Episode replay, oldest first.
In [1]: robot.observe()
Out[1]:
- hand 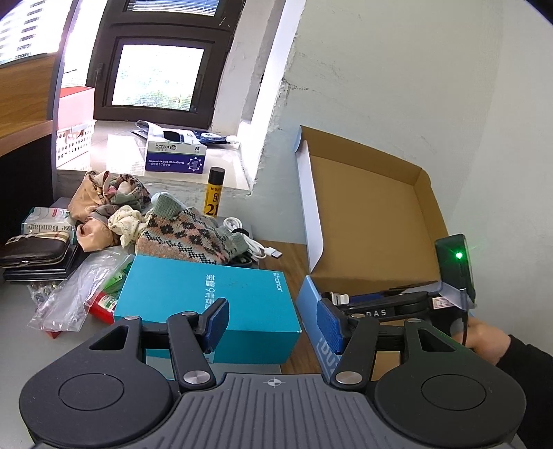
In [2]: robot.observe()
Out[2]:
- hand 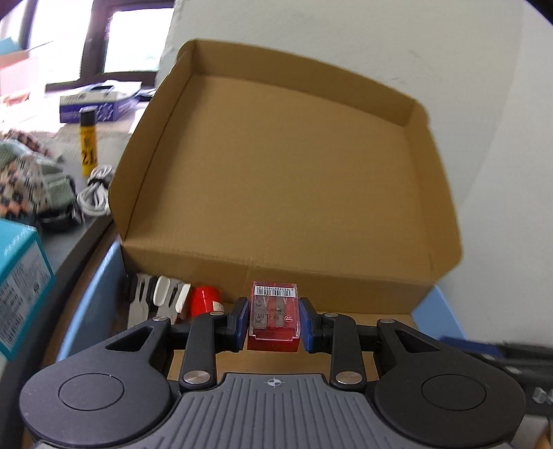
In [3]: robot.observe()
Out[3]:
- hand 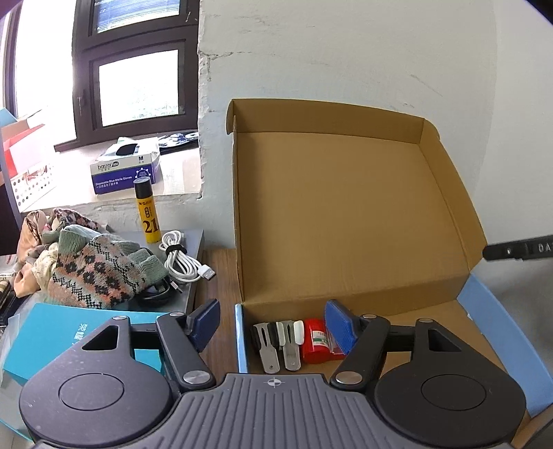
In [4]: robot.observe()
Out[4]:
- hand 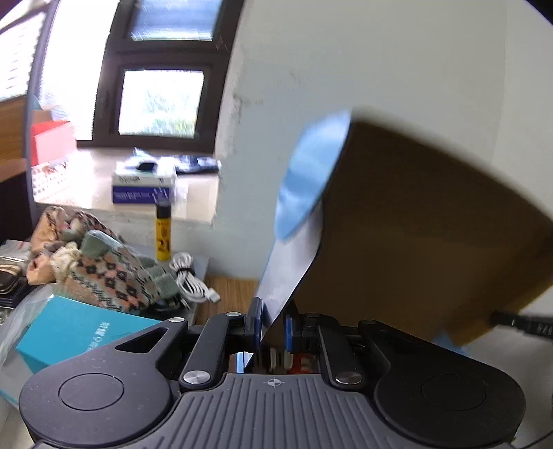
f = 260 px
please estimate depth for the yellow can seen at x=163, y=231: about 0.385 m
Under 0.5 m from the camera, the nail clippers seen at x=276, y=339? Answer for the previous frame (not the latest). yes
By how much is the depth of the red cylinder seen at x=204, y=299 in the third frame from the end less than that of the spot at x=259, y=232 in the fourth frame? 0.270 m
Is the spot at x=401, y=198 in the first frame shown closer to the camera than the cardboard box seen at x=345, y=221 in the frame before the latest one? no
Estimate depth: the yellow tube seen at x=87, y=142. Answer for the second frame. about 0.270 m
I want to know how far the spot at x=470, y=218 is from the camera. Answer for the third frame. about 0.292 m
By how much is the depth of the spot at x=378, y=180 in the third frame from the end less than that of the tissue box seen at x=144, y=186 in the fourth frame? 0.184 m
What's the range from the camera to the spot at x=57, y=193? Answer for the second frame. about 0.195 m
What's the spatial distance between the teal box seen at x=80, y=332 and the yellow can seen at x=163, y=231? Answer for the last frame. about 0.228 m
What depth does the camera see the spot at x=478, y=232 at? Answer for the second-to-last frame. about 0.277 m
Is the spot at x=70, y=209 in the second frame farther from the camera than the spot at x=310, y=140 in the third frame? no
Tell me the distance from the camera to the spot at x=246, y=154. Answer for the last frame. about 0.408 m
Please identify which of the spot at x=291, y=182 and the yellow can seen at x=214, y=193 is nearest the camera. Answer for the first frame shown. the yellow can seen at x=214, y=193
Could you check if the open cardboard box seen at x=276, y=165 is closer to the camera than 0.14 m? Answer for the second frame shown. no
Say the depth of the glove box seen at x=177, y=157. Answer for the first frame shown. about 0.486 m
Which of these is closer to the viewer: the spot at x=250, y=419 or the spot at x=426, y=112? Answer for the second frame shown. the spot at x=250, y=419
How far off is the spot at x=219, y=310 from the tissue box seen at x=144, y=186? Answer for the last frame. about 0.292 m
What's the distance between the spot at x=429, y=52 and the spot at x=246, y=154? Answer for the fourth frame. about 0.411 m
